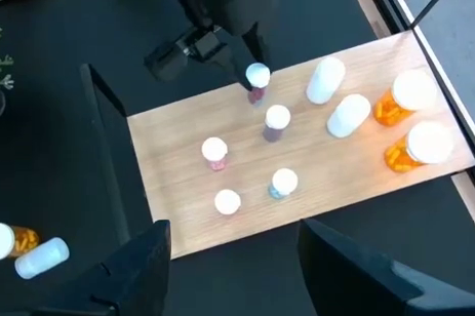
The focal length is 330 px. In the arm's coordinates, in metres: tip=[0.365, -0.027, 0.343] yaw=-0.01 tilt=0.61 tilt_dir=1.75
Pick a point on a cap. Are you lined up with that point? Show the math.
Cap: at (430, 141)
Spot straight below the gripper: (252, 256)
Offset right in the picture ≈ 0.189 m
Offset up in the picture ≈ 0.116 m
Picture right, in the arm's axes = (cos(yaw), sin(yaw)) = (cos(-0.01), sin(-0.01)) = (1.000, -0.010)
Picture up, in the arm's axes = (-sin(yaw), cos(yaw)) = (0.010, 1.000)
Move = offset right × picture right + offset up × picture up = 0.189 × (1.000, -0.010) + 0.116 × (0.010, 1.000) = (0.190, 0.114) m
Goal = tip + move = (0.365, -0.027) + (0.190, 0.114) = (0.555, 0.087) m
Length of the move = √(0.190² + 0.114²) = 0.222 m
Lined up (within 0.02 m)? 0.222 ≥ 0.02, so no
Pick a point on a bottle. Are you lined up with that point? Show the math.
Bottle: at (327, 78)
Spot straight below the gripper: (252, 256)
Offset right in the picture ≈ 0.090 m
Offset up in the picture ≈ 0.195 m
Picture right, in the arm's axes = (cos(yaw), sin(yaw)) = (cos(-0.01), sin(-0.01)) = (1.000, -0.010)
Picture up, in the arm's axes = (-sin(yaw), cos(yaw)) = (0.010, 1.000)
Move = offset right × picture right + offset up × picture up = 0.090 × (1.000, -0.010) + 0.195 × (0.010, 1.000) = (0.092, 0.194) m
Goal = tip + move = (0.365, -0.027) + (0.092, 0.194) = (0.457, 0.167) m
Length of the move = √(0.092² + 0.194²) = 0.215 m
Lined up (within 0.02 m)? 0.215 ≥ 0.02, so no
